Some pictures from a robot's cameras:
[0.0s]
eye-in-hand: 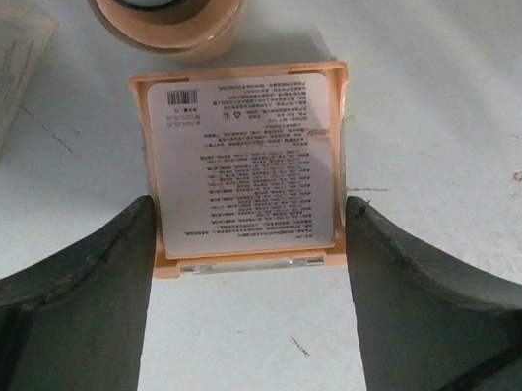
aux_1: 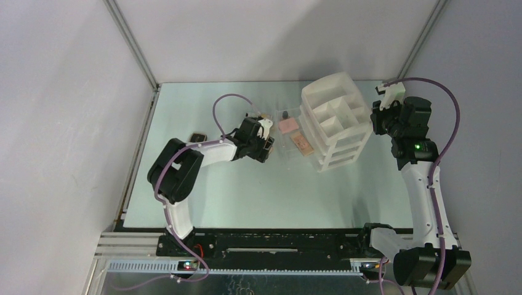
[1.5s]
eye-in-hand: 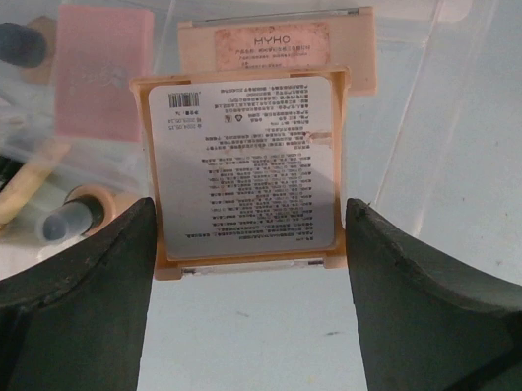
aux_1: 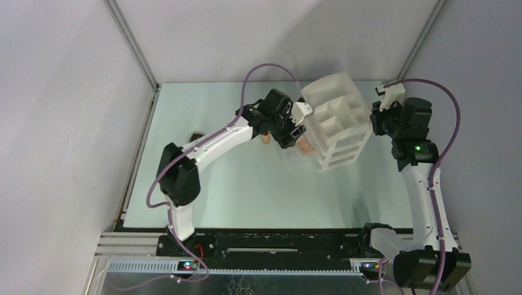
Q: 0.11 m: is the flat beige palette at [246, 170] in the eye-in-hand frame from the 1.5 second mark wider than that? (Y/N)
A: N.
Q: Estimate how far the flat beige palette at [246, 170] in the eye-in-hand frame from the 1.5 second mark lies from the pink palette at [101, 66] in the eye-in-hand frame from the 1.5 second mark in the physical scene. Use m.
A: Around 0.136 m, point to point.
